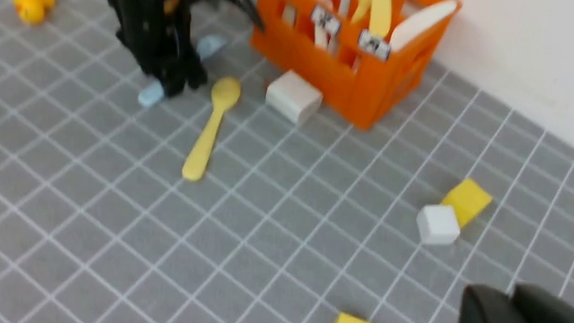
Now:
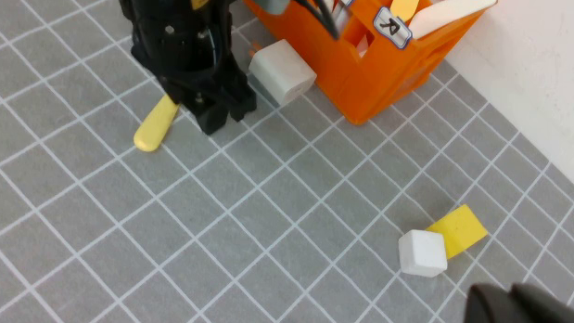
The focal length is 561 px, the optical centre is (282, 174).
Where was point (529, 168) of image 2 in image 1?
[526, 139]
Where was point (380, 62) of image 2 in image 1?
[370, 73]
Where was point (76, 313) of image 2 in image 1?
[160, 311]
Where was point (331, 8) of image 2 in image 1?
[324, 38]
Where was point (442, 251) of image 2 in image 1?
[454, 219]
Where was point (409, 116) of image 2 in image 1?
[410, 114]
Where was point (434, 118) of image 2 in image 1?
[433, 112]
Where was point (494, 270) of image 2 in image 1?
[507, 230]
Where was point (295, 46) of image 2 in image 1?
[301, 74]
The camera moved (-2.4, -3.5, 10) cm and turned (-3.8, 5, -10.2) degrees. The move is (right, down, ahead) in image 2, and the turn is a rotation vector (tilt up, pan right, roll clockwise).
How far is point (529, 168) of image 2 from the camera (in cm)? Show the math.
In image 1: (526, 139)
Lens distortion: small
Without the rotation = (526, 139) rotated by (3.8, -5, 10.2) degrees = (476, 142)
Shift in x = 476 − 529 = -53 px
Pixels from centre = 476 − 282 = 194 px
Depth = (focal length × move right − pixels from centre × move ahead) / shift = (561 × (-2.4) − 194 × 10) / (-53) = (-1346.4 − 1940) / (-53) = -3286.4 / (-53) = 62.0 cm
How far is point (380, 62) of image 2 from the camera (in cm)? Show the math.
In image 1: (370, 73)
Lens distortion: small
Without the rotation = (370, 73) rotated by (3.8, -5, 10.2) degrees = (341, 49)
Shift in x = 341 − 380 = -39 px
Pixels from centre = 341 − 282 = 59 px
Depth = (focal length × move right − pixels from centre × move ahead) / shift = (561 × (-2.4) − 59 × 10) / (-39) = (-1346.4 − 590) / (-39) = -1936.4 / (-39) = 49.7 cm
